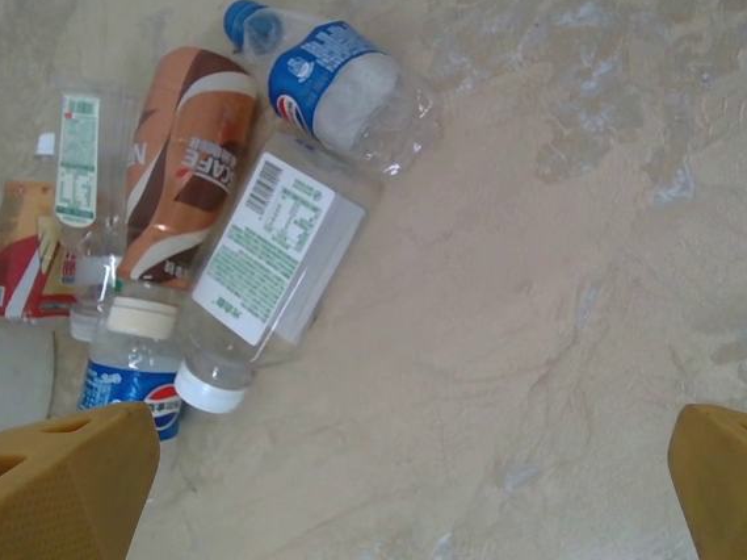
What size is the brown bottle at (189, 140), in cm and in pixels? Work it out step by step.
Actual size ≈ 13.4 cm
Endpoints: (146, 281), (217, 54)
Apparent size = sqrt((217 - 146)^2 + (281 - 54)^2) = 238 px
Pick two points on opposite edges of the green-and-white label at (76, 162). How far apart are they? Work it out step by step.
Actual size ≈ 7.7 cm
Endpoints: (75, 226), (79, 95)
Apparent size = sqrt((79 - 75)^2 + (226 - 95)^2) = 131 px
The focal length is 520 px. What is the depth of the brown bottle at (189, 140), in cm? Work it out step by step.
Depth = focal length * actual size / apparent size = 520 * 13.4 / 238 = 29.3 cm
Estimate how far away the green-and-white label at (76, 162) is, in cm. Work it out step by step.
Depth = focal length * actual size / apparent size = 520 * 7.7 / 131 = 30.6 cm
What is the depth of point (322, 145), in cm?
27.2
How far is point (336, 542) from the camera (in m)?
0.289
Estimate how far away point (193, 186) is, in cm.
27.8
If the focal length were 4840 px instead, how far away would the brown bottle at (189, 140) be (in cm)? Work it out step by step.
Depth = focal length * actual size / apparent size = 4840 * 13.4 / 238 = 272.5 cm
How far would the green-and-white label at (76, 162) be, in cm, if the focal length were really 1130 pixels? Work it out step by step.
Depth = focal length * actual size / apparent size = 1130 * 7.7 / 131 = 66.4 cm
